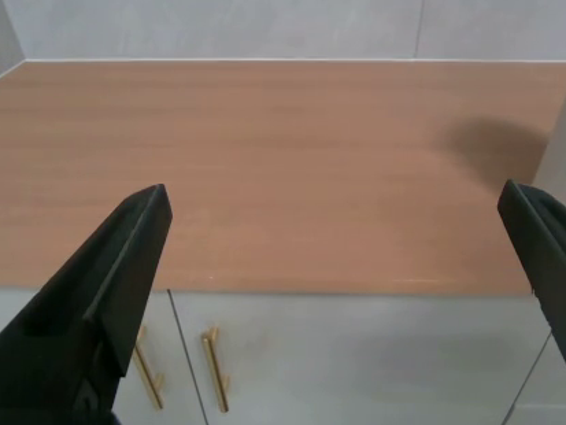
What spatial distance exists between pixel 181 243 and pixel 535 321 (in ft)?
1.25

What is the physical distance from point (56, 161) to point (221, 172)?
0.23 meters

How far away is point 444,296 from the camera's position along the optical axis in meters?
0.41

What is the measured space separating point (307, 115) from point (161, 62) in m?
0.39

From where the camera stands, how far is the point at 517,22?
2.721 ft

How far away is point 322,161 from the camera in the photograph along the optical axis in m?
0.59

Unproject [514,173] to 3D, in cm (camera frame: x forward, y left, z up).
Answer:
(54.9, -29.7, 5.0)

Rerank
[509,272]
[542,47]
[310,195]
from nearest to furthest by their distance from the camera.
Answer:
[509,272] → [310,195] → [542,47]

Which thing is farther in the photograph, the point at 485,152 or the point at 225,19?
the point at 225,19

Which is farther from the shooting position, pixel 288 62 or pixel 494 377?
pixel 288 62

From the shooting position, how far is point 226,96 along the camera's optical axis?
0.77 metres

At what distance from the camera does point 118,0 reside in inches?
33.45

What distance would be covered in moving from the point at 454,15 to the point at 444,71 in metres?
0.11

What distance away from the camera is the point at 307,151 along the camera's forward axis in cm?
60.8

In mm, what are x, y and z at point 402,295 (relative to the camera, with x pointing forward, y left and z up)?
(415, -114, -79)

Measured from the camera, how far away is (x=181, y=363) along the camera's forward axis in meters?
0.52

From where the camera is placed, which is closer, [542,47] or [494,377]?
[494,377]

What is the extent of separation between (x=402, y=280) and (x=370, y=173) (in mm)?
184

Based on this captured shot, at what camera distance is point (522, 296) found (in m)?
0.42

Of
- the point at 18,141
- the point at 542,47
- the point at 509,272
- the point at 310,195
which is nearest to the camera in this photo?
the point at 509,272

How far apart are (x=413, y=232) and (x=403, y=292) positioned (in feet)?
0.27

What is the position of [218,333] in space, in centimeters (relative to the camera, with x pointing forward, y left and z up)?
(47.6, 6.7, -12.9)

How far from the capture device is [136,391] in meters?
0.57
